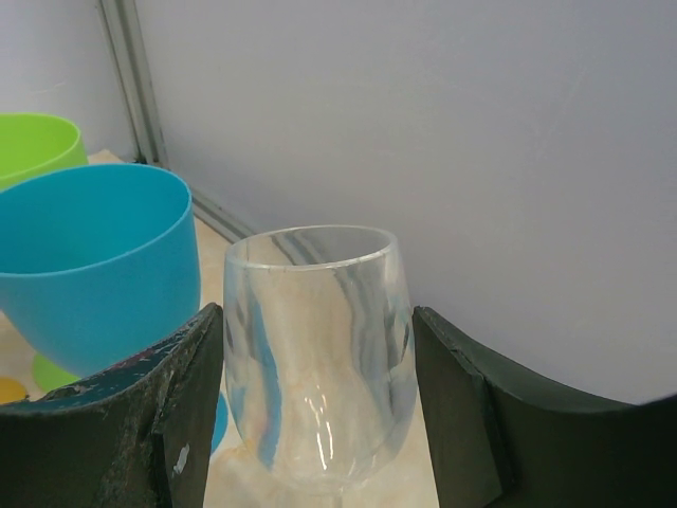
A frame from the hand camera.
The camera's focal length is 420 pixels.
Pixel (112,49) or pixel (565,460), farther from camera?
(A) pixel (565,460)
(B) pixel (112,49)
Answer: B
distance from camera to pixel (267,153)?
(A) 43 cm
(B) 207 cm
(C) 122 cm
(D) 72 cm
Answer: A
Quick one: depth of pixel (261,401)?
(A) 9 cm
(B) 15 cm
Answer: B
Now determine: pixel (593,424) or pixel (485,230), which is farther from the camera?
(A) pixel (485,230)
(B) pixel (593,424)
Answer: A
does pixel (519,368) sit further than 19 cm away from the lens
(A) Yes
(B) No
Answer: B
